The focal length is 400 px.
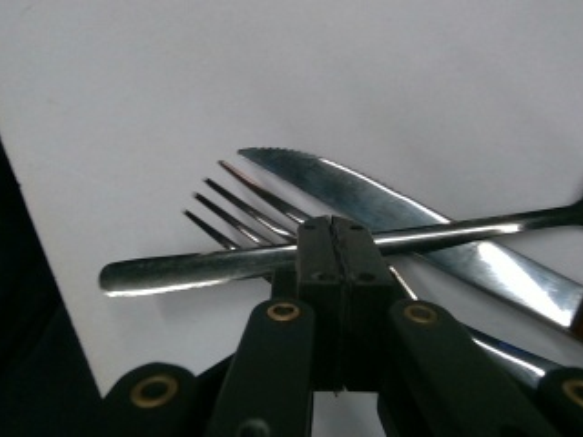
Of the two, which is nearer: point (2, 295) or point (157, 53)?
point (157, 53)

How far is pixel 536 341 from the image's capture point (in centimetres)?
10.3

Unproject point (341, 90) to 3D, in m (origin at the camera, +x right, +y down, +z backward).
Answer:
(0.017, -0.045, -0.137)

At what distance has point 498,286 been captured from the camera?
0.350 feet

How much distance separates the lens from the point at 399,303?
0.236 ft

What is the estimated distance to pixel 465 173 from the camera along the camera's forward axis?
0.394 ft

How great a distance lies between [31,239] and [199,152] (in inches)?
6.30

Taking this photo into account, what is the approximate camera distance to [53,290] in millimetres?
222

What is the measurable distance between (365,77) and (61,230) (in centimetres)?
11.6

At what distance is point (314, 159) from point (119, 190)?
0.067 metres

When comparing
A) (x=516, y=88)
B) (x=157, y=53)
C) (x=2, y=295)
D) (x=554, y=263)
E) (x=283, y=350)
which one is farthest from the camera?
(x=2, y=295)

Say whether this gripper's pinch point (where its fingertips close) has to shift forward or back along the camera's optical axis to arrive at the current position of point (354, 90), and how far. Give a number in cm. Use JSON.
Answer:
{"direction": "forward", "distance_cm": 2.4}

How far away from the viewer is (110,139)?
0.472 feet

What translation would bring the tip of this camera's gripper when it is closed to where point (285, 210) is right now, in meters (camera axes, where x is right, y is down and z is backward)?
(-0.010, -0.009, -0.011)

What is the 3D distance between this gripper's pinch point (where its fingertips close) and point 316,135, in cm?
3.9

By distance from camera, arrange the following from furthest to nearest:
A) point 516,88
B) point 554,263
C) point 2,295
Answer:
point 2,295 → point 516,88 → point 554,263

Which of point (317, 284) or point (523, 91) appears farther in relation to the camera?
point (523, 91)

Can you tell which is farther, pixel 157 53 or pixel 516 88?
pixel 157 53

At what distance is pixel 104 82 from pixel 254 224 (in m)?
0.089

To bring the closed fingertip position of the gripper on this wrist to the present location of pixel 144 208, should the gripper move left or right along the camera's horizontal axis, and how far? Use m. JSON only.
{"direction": "left", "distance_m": 0.057}

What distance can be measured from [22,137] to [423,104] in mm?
148

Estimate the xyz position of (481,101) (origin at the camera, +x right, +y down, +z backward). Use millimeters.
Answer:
(62, -38, -128)

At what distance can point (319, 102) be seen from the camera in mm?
137

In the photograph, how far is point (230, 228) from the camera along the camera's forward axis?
12.4 centimetres

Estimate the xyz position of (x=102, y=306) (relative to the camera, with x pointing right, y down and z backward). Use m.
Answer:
(-0.058, 0.027, -0.120)

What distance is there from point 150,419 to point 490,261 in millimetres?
95

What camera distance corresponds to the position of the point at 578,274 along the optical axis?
0.106 m
